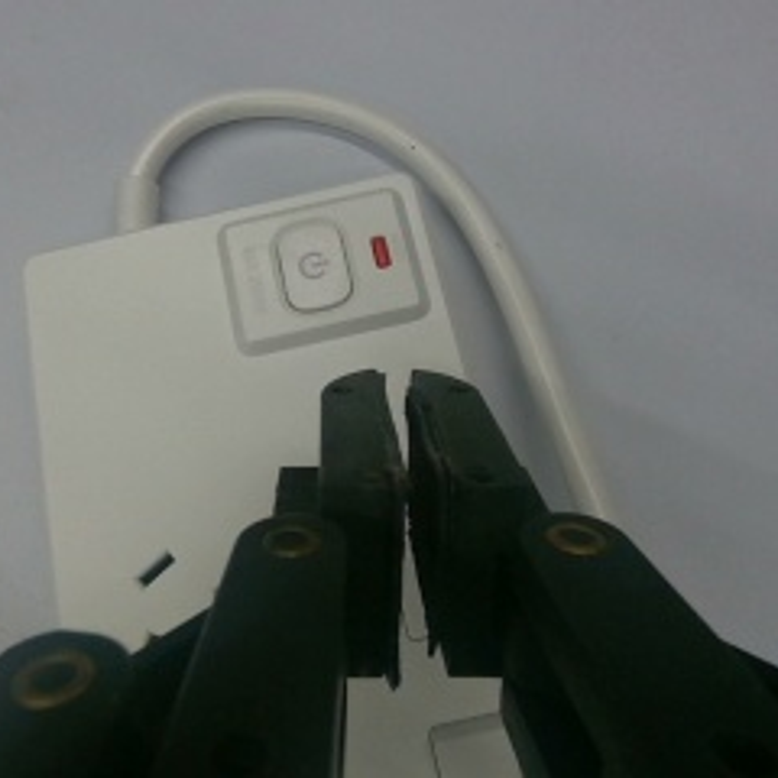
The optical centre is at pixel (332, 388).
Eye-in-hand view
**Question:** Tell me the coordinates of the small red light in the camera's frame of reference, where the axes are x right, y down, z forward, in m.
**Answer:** 0.009, -0.029, 0.140

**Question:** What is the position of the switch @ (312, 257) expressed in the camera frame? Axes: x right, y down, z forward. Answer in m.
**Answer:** -0.004, -0.026, 0.140

